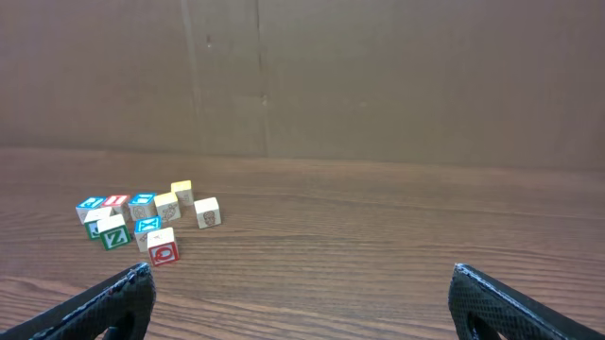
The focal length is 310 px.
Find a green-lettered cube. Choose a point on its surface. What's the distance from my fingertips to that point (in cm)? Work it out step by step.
Where the fingertips would meet: pixel (299, 281), depth ≈ 9.5 cm
Green-lettered cube: pixel (112, 228), depth ≈ 38.7 cm
Forward = object depth - fingertip depth = 38.7 - 9.5 = 29.2 cm
Right of the fingertips ≈ -23.8 cm
Down from the fingertips ≈ 4.1 cm
Distance = sqrt(forward^2 + right^2 + down^2) = sqrt(29.2^2 + (-23.8)^2 + 4.1^2) = 37.9 cm
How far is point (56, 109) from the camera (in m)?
0.697
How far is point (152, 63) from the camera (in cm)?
61.4
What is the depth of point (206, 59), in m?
0.593
